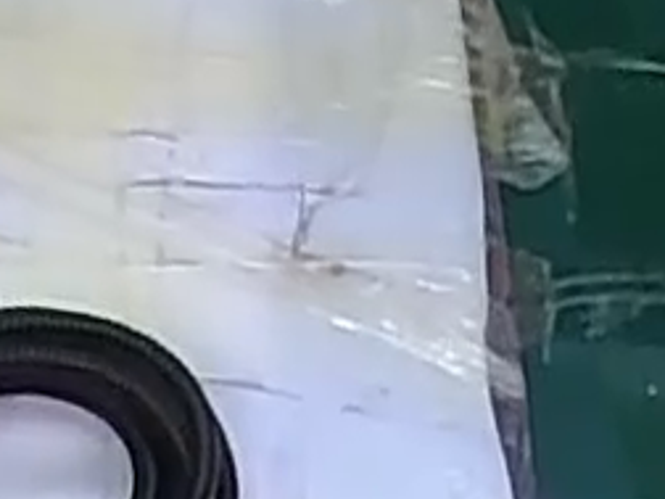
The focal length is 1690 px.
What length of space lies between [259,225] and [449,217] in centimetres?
6.5

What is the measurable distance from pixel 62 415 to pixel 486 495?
13.4 centimetres

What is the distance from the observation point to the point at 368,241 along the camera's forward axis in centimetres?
57.5

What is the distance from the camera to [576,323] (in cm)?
57.1

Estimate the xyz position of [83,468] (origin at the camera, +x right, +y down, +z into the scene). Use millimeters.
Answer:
(-75, 67, 525)

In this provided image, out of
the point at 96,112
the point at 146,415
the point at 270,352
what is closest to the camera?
the point at 146,415

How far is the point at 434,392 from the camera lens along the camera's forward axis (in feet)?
1.766

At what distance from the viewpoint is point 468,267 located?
56.6 cm

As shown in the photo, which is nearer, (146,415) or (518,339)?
(146,415)

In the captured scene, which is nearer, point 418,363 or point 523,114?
point 418,363

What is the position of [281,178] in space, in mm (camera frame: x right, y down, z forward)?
(-18, -25, 591)

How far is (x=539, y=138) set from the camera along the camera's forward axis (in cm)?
62.3

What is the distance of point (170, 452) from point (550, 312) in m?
0.150

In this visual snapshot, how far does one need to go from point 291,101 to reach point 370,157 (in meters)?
0.041

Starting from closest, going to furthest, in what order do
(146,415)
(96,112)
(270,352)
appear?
(146,415)
(270,352)
(96,112)

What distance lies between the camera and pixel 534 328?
1.851 feet

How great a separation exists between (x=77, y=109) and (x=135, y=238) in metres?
0.062

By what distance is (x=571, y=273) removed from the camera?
580 mm

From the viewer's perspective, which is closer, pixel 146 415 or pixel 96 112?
pixel 146 415

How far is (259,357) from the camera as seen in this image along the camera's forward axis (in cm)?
54.4

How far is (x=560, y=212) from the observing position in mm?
600

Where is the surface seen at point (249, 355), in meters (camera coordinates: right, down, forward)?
(-0.026, 0.034, 0.545)

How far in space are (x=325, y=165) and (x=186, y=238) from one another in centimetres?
5.6
